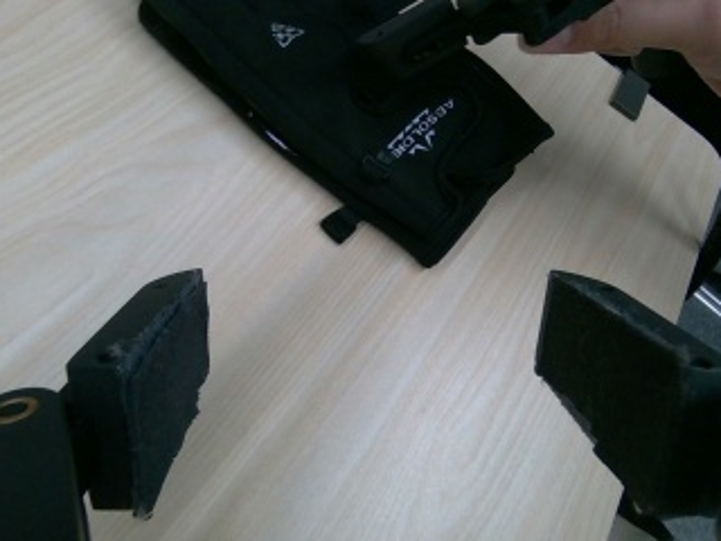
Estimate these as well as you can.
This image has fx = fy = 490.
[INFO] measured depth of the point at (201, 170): 21.4 cm
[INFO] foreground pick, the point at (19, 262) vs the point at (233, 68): the point at (19, 262)
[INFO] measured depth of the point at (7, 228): 17.7 cm
